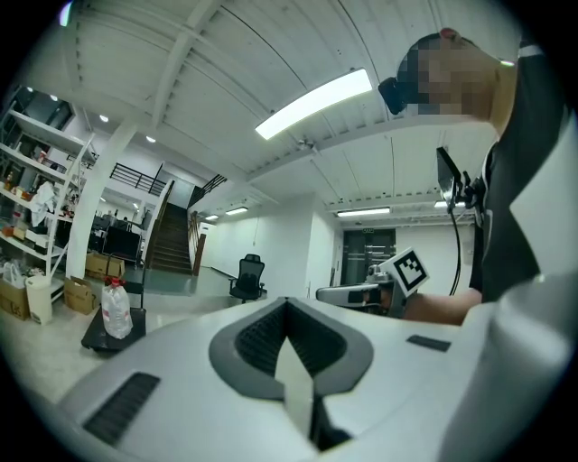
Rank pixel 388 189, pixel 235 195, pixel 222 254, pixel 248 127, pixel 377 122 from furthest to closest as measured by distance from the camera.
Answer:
pixel 222 254 → pixel 235 195 → pixel 388 189 → pixel 248 127 → pixel 377 122

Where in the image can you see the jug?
(115, 309)

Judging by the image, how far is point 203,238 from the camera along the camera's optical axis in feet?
12.416

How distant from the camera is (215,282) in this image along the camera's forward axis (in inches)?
129.65

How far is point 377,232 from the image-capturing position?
14.293 feet

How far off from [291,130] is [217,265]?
5.475 meters

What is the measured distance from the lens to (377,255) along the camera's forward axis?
4.195m

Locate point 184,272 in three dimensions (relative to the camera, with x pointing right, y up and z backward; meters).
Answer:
(-2.978, -1.209, -3.336)

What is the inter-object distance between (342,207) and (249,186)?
7.880ft

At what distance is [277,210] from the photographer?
382.5cm

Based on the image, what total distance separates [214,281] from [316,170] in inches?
147.05

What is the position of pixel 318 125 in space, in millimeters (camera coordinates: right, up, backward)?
(410, 1392, -1504)

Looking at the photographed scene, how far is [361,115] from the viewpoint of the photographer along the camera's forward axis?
121.6 centimetres

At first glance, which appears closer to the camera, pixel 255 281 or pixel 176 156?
pixel 255 281

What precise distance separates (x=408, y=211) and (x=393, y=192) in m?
1.260

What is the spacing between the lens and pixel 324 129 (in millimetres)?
1543

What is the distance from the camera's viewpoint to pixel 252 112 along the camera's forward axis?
139.6 cm

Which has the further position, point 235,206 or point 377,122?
point 235,206
